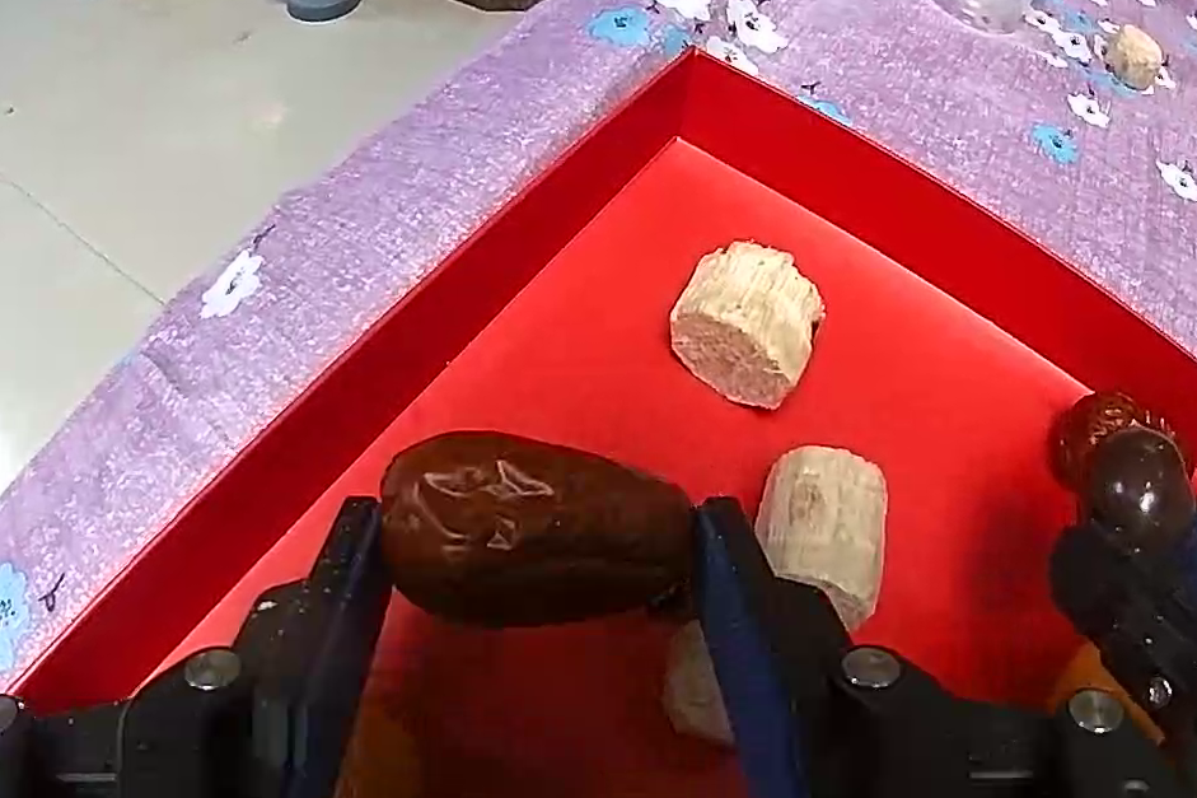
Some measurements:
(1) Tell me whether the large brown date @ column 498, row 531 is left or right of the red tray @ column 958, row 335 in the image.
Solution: left
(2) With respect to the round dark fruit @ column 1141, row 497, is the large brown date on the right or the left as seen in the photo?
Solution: left
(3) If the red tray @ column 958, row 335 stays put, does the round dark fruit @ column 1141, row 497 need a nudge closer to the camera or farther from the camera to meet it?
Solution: farther
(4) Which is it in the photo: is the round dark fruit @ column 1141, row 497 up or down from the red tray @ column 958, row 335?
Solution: down
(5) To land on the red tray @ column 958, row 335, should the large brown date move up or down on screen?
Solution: up
